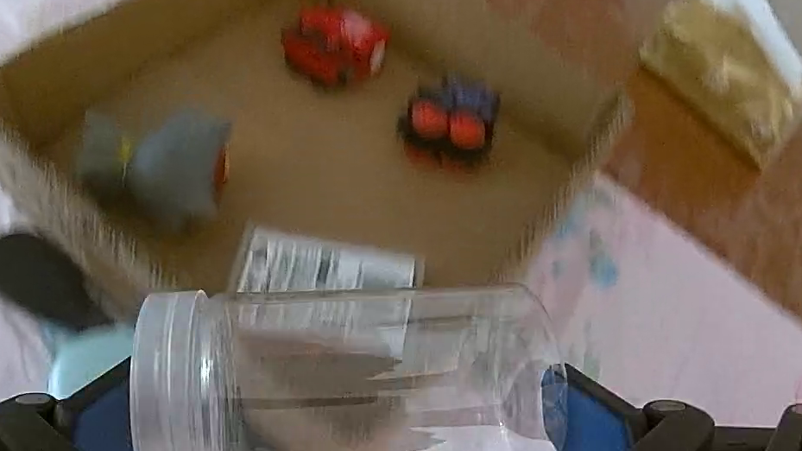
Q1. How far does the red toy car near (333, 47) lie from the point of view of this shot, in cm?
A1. 36.6 cm.

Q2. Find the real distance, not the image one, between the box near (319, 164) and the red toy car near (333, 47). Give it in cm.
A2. 7.2 cm.

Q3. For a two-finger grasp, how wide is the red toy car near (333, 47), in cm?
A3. 6.3 cm.

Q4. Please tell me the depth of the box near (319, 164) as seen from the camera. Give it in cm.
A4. 35.1 cm.

